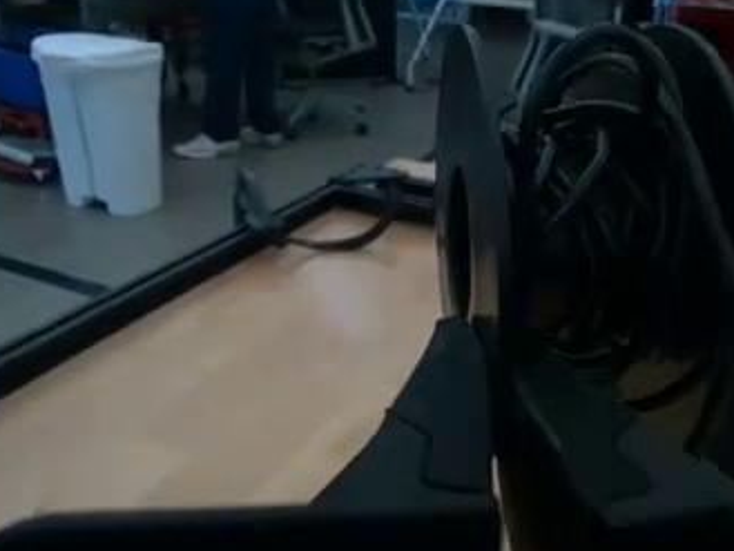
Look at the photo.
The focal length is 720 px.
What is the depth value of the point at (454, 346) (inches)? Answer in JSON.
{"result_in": 3.7}

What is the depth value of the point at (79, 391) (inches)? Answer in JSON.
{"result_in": 17.1}

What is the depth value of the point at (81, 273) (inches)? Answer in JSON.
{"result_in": 93.7}

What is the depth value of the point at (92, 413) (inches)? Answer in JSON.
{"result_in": 16.4}

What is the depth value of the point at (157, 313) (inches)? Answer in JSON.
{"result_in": 20.4}

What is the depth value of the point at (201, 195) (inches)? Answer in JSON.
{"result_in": 119.7}

